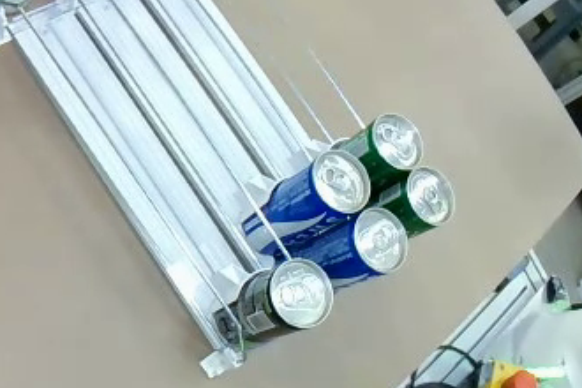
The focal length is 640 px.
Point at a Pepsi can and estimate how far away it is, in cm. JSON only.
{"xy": [305, 205], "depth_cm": 49.0}
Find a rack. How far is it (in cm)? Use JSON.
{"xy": [177, 117], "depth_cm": 59.5}
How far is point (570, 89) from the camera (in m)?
2.01
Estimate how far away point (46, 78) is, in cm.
55.5
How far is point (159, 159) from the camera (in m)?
0.58
